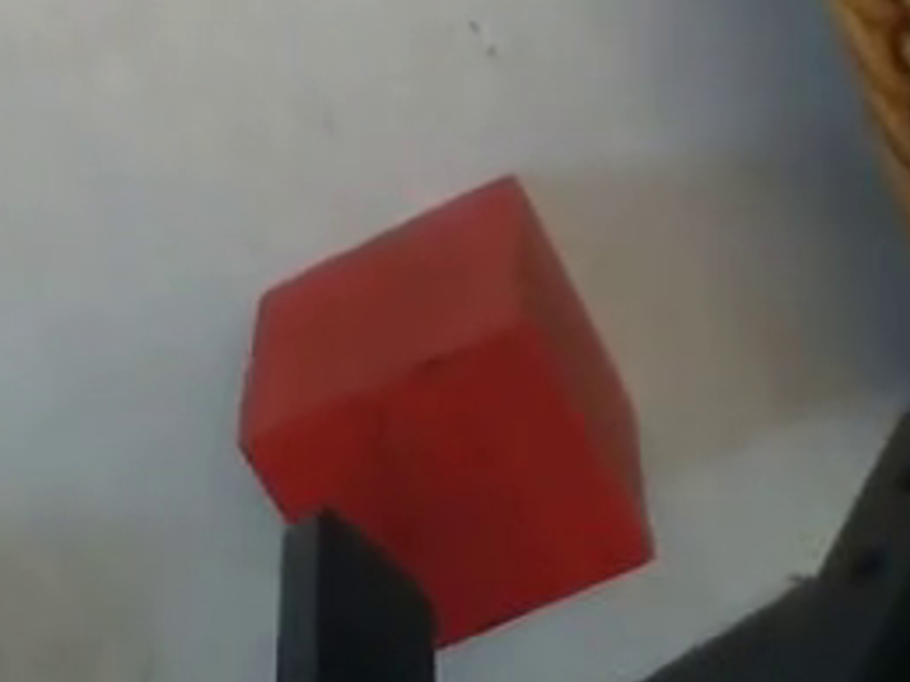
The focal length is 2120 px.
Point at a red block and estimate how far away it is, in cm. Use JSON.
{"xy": [435, 396], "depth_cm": 31.2}
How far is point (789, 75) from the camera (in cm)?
33.5
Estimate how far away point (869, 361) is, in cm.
36.4
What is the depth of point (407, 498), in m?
0.323
